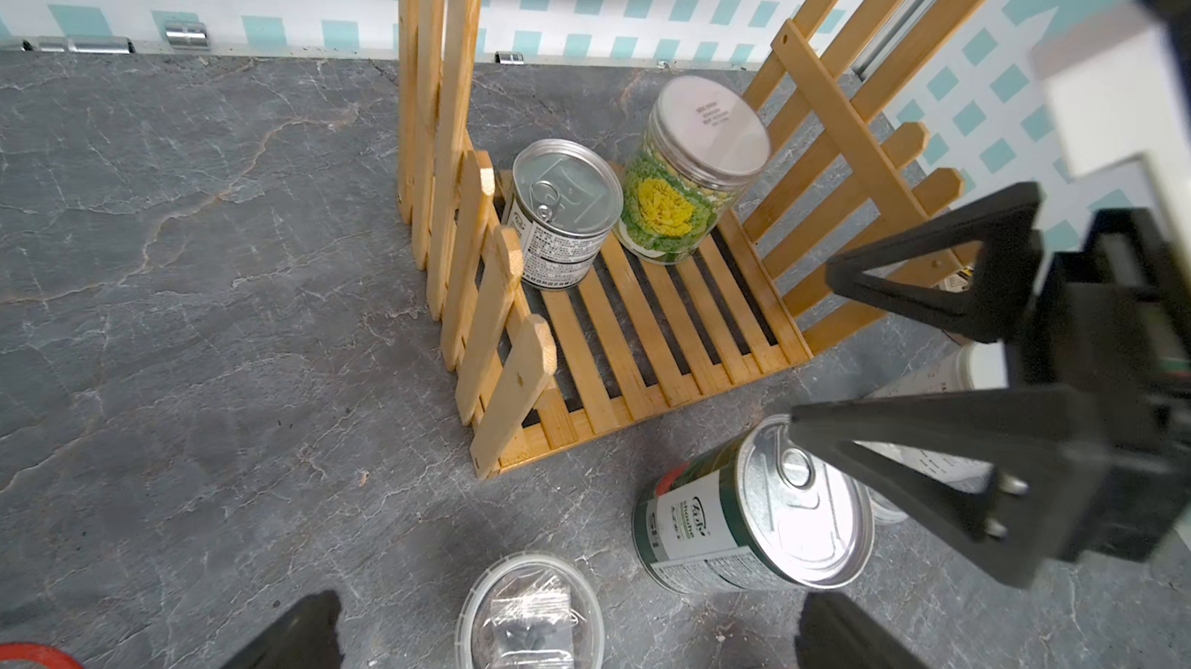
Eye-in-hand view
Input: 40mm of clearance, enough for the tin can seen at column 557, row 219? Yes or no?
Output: no
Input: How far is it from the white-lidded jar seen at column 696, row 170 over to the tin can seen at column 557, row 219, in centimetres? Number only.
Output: 9.4
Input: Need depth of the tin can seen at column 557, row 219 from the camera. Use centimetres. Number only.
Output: 30.2
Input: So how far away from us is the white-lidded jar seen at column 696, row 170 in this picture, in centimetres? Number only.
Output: 30.9
